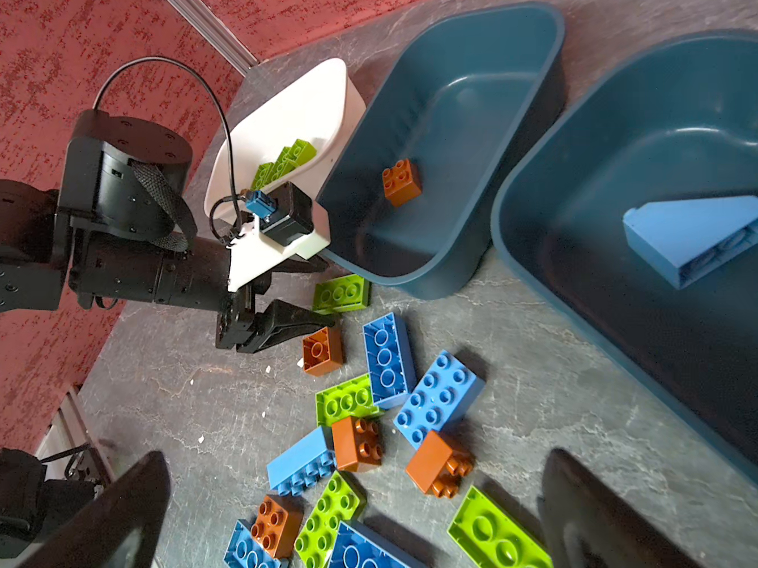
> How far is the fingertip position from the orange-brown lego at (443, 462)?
0.17 m
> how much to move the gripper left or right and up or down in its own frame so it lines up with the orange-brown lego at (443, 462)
right 0.06 m; down 0.12 m
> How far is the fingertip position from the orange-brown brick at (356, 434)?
0.20 m
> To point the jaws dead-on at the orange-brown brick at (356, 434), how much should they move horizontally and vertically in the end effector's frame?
right 0.01 m; down 0.15 m
